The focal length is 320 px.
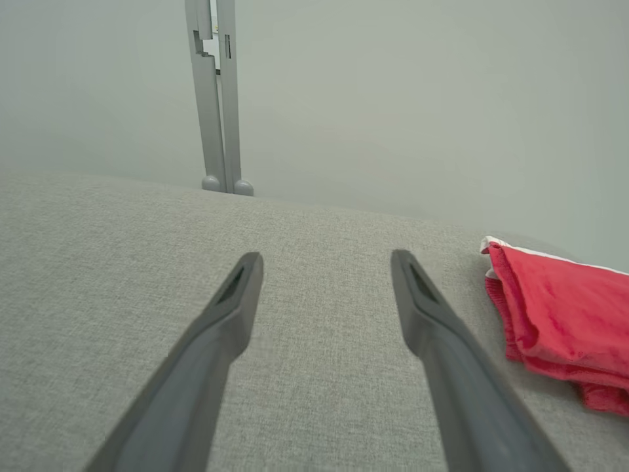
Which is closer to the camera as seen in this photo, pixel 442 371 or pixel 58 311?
pixel 442 371

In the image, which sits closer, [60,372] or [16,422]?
[16,422]

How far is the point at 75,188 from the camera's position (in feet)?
1.16

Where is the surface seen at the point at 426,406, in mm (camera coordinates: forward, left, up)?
(187, -65, -98)

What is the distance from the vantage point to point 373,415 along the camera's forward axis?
178 millimetres

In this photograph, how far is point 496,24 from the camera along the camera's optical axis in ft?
1.57

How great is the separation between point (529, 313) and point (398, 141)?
460 mm

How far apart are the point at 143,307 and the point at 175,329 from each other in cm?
3.1

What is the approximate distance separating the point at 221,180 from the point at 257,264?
24.63 inches

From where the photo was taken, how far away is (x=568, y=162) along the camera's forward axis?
1.921 feet

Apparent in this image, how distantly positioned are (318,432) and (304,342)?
55 millimetres

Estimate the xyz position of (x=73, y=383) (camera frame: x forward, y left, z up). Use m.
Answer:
(0.174, 0.132, -0.081)

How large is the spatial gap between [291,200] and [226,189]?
14.4 centimetres

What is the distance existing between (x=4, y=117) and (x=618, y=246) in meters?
1.33

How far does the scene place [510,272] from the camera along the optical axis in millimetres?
236

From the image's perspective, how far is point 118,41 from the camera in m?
0.55

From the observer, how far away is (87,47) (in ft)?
1.84

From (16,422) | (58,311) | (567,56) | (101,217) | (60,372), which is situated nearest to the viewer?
(16,422)

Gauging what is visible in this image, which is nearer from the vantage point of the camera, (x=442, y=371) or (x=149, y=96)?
(x=442, y=371)

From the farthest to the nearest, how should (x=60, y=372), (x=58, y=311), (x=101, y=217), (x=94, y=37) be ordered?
1. (x=94, y=37)
2. (x=101, y=217)
3. (x=58, y=311)
4. (x=60, y=372)

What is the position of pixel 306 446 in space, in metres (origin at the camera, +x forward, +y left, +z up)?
(0.162, 0.004, -0.106)

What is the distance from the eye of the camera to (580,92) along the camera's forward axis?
1.696 feet

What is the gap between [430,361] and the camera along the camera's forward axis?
78 mm
